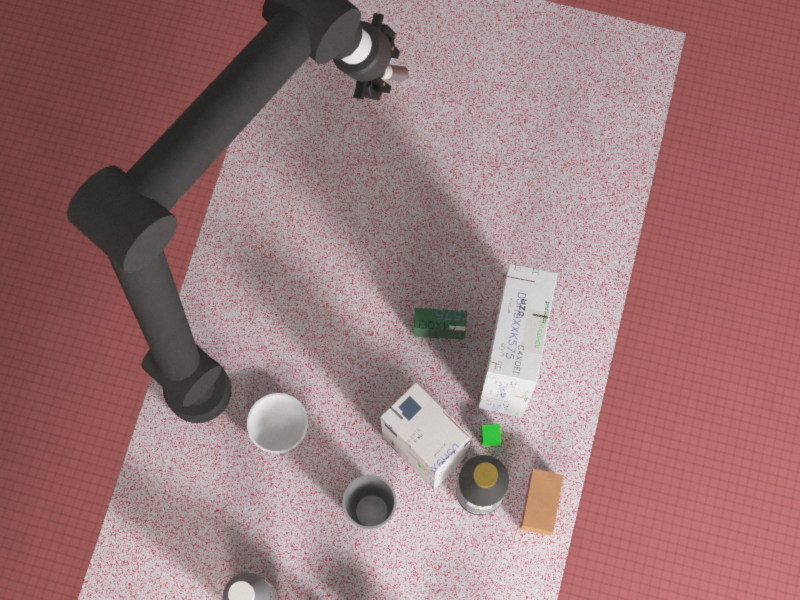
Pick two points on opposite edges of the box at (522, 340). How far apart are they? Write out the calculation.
Actual size ~ 6.3 cm
Edges: (493, 335), (543, 345)
Size in the image = sqrt((543 - 493)**2 + (345 - 335)**2) = 51 px
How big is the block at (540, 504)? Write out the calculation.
Actual size ~ 8.0 cm
Edges: (536, 532), (547, 472)
Size in the image = sqrt((547 - 536)**2 + (532 - 472)**2) = 61 px
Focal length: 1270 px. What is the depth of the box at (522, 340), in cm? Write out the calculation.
Distance from the camera = focal length * actual size / size in the image = 1270 * 6.3 / 51 = 156.9 cm
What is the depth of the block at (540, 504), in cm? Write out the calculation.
Distance from the camera = focal length * actual size / size in the image = 1270 * 8.0 / 61 = 166.6 cm
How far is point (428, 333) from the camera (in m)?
1.758
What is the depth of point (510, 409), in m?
1.714
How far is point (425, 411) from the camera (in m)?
1.591
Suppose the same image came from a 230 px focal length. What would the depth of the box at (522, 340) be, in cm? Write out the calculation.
Distance from the camera = focal length * actual size / size in the image = 230 * 6.3 / 51 = 28.4 cm
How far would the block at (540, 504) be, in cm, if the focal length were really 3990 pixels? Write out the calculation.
Distance from the camera = focal length * actual size / size in the image = 3990 * 8.0 / 61 = 523.3 cm
